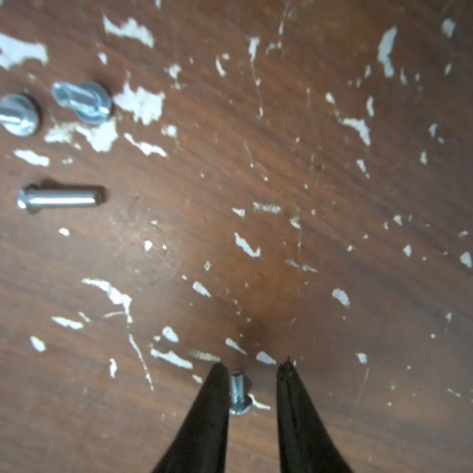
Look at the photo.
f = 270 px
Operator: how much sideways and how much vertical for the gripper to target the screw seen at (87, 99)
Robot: Approximately 50 mm to the left and 85 mm up.
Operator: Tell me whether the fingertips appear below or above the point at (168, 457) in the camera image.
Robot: The fingertips appear above the point at (168, 457) in the camera image.
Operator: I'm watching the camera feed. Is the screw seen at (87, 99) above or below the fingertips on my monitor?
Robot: The screw seen at (87, 99) appears above the fingertips in the photo.
